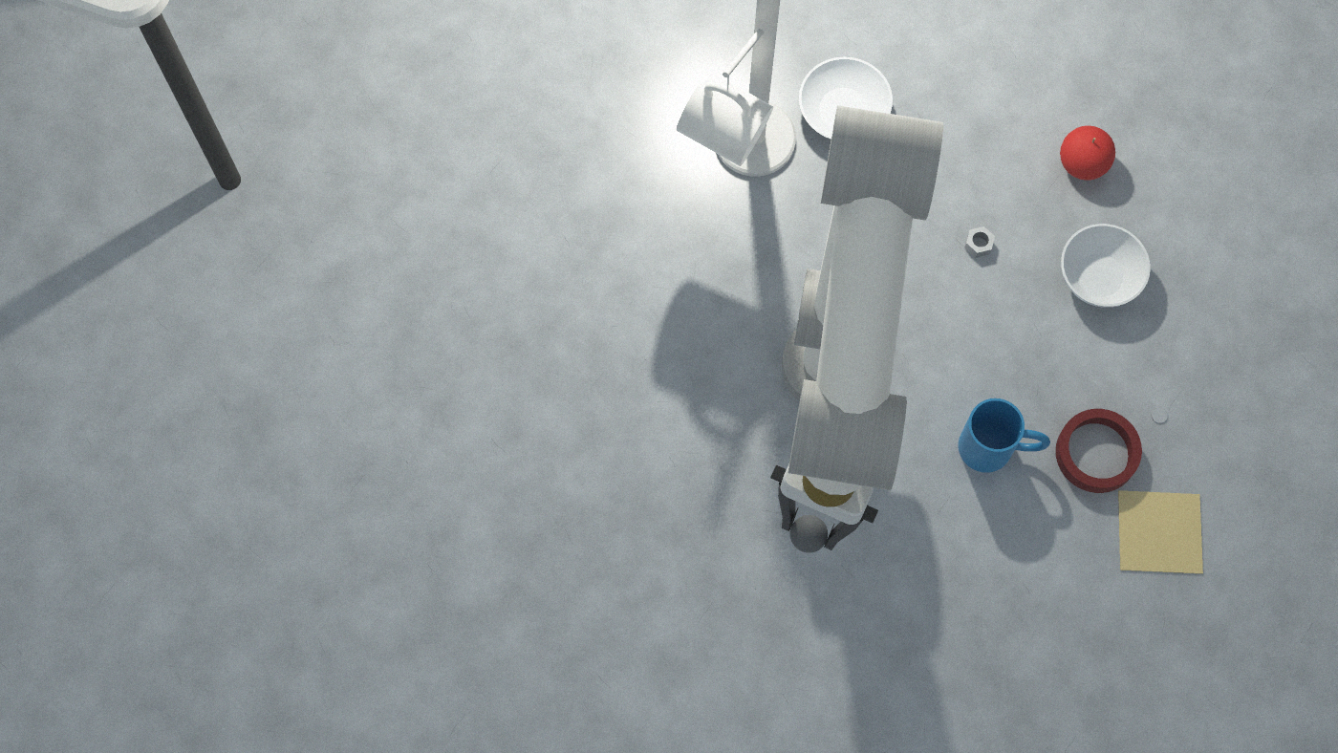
Q1. From where this photo was taken, how far away is the mug near (723,118), in centimetres? A rough figure will do. Tell me briefly.
A1. 226 centimetres from the camera.

Q2. Range to the bowl near (1105,265), in centimetres? A rough figure will do. Tell me briefly.
A2. It's about 247 centimetres away.

Q3. Report the point-to-point distance between the bowl near (1105,265) and the surface at (757,127). (in centimetres) A rough figure will do. Tell me briefly.
A3. Roughly 51 centimetres in a straight line.

Q4. I'm trying to figure out if the ball near (809,533) or the surface at (1269,442) is closer to the camera. Which? Tell me briefly.
A4. The ball near (809,533) is nearer.

